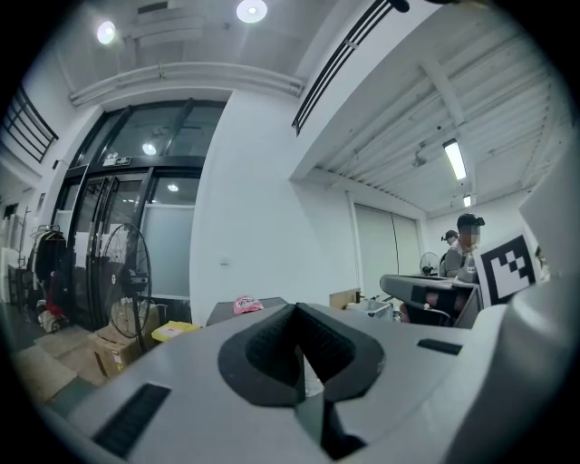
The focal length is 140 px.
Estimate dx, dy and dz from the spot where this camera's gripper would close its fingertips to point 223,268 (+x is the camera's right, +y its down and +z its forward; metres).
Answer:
(-0.742, 0.324, 1.246)

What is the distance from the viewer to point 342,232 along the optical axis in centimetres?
208.7

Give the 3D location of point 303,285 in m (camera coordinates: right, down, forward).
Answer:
(0.144, 0.661, 1.656)

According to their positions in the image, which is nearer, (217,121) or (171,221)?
(171,221)

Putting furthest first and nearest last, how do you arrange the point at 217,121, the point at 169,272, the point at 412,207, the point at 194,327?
the point at 412,207
the point at 217,121
the point at 169,272
the point at 194,327

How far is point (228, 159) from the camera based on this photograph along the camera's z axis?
1.610 metres

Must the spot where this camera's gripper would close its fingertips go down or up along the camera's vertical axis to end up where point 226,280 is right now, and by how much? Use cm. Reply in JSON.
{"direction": "down", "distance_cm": 45.0}

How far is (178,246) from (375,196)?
11.483 feet

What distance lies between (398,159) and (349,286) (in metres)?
2.137

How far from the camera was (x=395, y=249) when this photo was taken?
2.916 m

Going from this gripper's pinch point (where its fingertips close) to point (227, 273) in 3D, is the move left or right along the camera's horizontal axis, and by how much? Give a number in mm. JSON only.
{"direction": "left", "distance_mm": 704}

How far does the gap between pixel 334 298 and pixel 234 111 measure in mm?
3433

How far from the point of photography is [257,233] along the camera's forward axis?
1577 millimetres

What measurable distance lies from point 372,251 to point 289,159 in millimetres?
2349

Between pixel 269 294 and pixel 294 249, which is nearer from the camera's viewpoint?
pixel 269 294

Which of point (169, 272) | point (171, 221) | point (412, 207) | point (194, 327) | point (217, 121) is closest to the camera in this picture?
point (194, 327)

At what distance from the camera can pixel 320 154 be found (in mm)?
1429

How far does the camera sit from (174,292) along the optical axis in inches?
51.95

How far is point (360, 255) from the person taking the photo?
2105 mm

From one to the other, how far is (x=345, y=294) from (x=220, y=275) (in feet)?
5.561

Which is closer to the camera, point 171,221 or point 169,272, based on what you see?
point 169,272

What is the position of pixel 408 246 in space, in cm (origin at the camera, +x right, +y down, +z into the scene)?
(337.4, 38.5, 324.4)

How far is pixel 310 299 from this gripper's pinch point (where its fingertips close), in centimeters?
175.4

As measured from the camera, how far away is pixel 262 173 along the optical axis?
1756 millimetres

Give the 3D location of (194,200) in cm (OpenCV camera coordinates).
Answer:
(-139.9, -47.5, 169.4)

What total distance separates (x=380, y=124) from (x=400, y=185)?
5.745ft

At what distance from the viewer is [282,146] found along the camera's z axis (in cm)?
198.7
